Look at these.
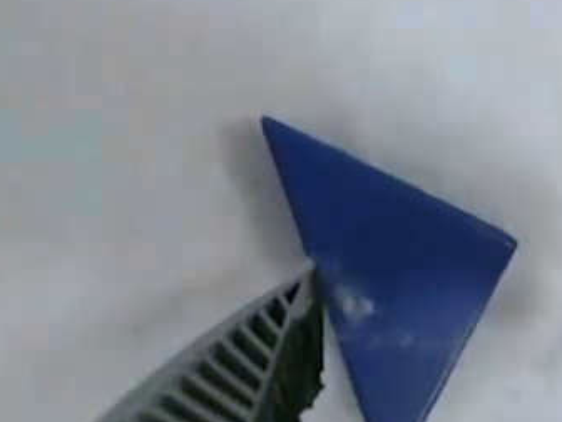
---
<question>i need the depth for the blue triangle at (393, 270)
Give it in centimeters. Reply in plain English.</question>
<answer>Its depth is about 12.0 centimeters.</answer>
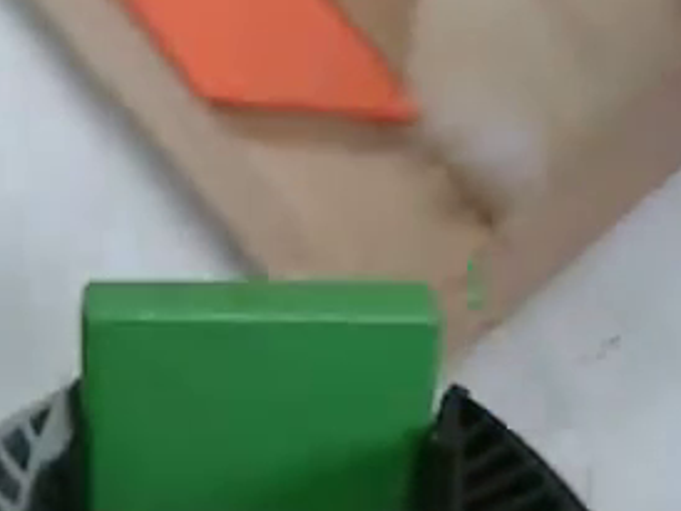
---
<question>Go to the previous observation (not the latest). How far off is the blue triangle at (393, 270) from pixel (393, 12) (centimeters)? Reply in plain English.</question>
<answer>I get 4.2 centimeters.</answer>
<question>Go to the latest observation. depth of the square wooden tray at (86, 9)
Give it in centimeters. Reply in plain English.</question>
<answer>It's 17.3 centimeters away.</answer>
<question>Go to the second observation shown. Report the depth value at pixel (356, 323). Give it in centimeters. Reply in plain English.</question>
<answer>Estimated at 11.4 centimeters.</answer>
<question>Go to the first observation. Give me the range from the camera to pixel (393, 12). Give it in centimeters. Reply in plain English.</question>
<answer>11.9 centimeters, roughly.</answer>
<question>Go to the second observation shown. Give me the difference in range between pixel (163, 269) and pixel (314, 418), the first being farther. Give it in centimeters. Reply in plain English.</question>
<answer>Around 7.0 centimeters deeper.</answer>
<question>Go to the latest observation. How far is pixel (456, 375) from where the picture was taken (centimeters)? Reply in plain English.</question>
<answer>19.2 centimeters or so.</answer>
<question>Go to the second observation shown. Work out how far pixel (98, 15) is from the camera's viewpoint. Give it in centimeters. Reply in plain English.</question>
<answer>Roughly 17.4 centimeters.</answer>
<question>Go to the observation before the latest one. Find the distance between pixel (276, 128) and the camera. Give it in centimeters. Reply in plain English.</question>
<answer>Somewhere near 11.7 centimeters.</answer>
